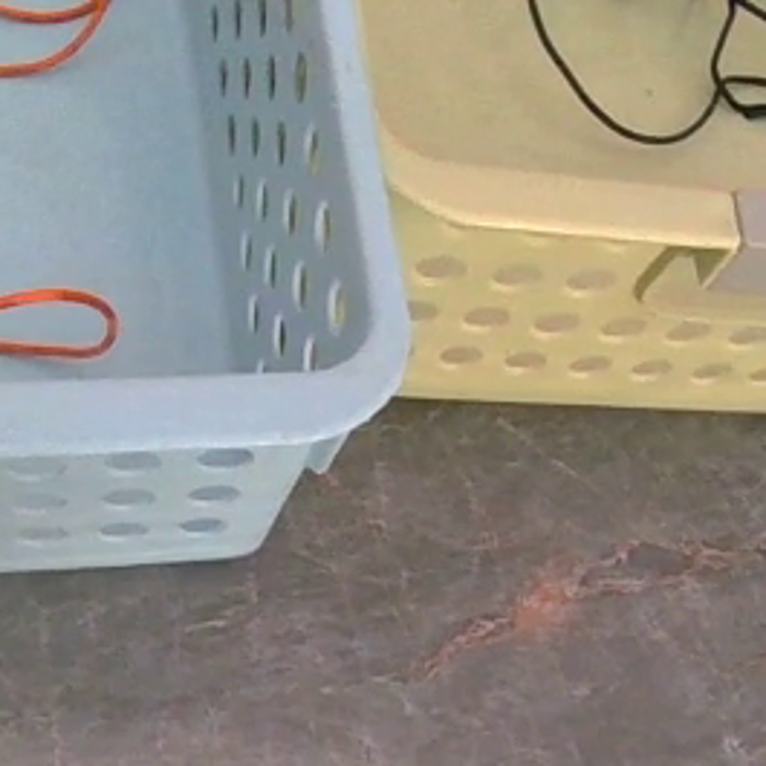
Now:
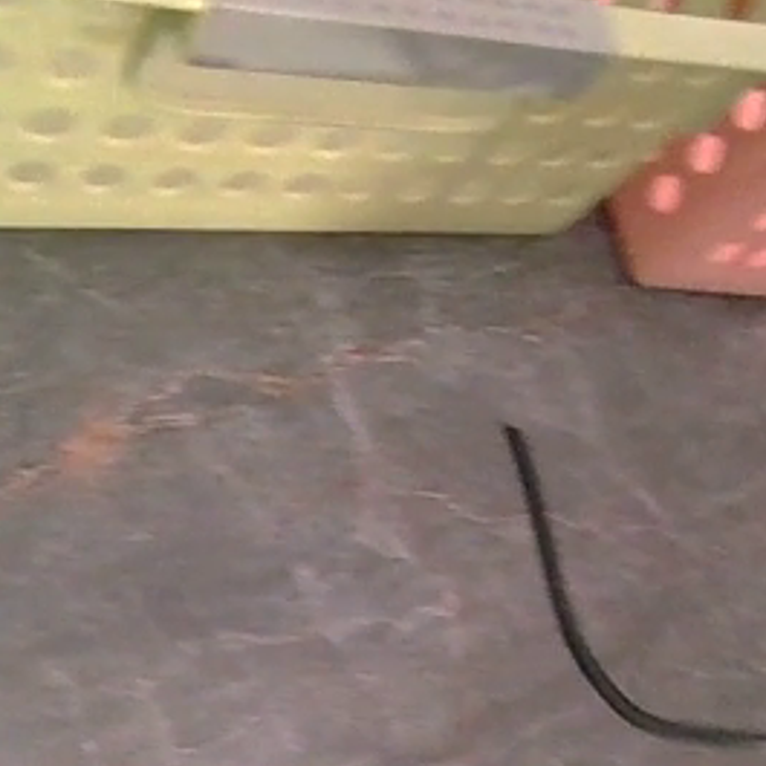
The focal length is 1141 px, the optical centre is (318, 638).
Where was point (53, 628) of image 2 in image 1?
out of view
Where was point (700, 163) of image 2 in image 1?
out of view
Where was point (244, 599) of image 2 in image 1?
[672, 762]
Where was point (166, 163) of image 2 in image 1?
[648, 355]
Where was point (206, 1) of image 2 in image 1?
[733, 241]
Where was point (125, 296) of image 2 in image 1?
[585, 467]
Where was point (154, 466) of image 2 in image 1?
[599, 627]
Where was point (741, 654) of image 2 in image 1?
out of view
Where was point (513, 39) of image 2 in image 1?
out of view
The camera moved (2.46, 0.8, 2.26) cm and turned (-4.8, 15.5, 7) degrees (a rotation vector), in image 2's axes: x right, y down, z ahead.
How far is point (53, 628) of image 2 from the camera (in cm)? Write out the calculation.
Match in image 1: out of view, so can't triangulate
Depth by eye ≈ 21.4 cm
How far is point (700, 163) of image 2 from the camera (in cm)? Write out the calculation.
Match in image 1: out of view, so can't triangulate
Depth by eye ≈ 27.5 cm
